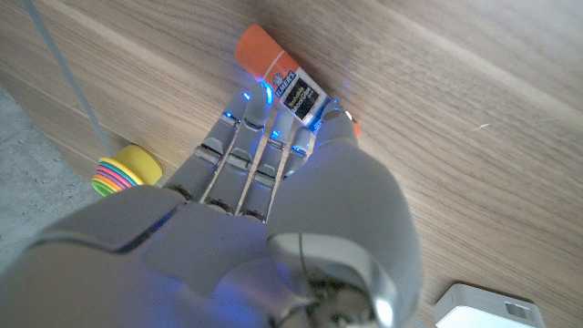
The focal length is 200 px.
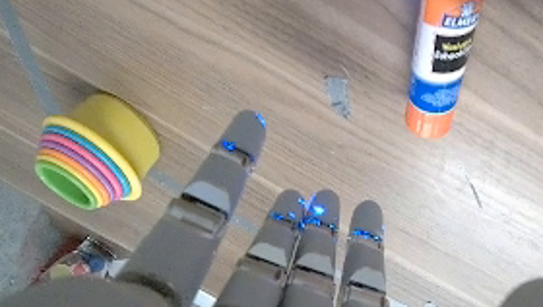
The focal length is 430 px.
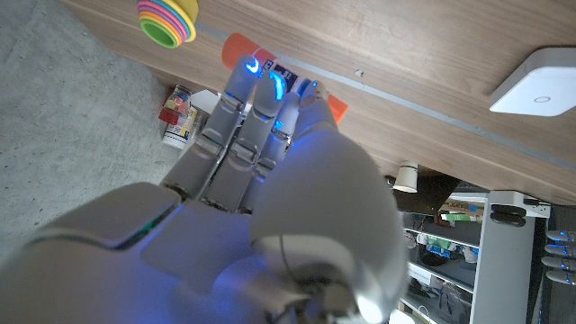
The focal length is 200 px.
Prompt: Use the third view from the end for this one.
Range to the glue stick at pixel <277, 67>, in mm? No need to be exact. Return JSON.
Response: {"answer_mm": 133}

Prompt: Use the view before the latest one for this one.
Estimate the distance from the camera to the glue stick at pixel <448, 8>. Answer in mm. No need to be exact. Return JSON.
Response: {"answer_mm": 179}

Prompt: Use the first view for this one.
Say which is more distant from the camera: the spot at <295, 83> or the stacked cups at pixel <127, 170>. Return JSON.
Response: {"answer": "stacked cups at pixel <127, 170>"}

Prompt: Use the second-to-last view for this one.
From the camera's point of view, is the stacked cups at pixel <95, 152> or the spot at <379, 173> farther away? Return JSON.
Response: {"answer": "stacked cups at pixel <95, 152>"}

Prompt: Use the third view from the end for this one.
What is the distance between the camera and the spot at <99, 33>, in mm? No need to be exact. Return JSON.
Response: {"answer_mm": 205}

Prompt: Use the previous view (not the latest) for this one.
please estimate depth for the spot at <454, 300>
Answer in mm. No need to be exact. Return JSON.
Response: {"answer_mm": 355}

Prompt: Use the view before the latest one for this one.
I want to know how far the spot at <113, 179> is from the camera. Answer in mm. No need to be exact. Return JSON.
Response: {"answer_mm": 400}

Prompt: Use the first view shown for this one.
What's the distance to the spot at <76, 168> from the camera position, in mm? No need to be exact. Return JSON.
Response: {"answer_mm": 554}

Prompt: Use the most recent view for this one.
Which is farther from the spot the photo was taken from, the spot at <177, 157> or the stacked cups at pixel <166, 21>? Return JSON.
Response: {"answer": "spot at <177, 157>"}

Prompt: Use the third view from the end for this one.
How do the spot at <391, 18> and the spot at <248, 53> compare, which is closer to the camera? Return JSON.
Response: {"answer": "spot at <391, 18>"}

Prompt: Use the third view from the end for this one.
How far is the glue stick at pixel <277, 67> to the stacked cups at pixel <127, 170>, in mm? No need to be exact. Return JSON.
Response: {"answer_mm": 288}

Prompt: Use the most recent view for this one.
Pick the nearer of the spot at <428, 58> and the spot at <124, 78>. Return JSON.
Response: {"answer": "spot at <428, 58>"}

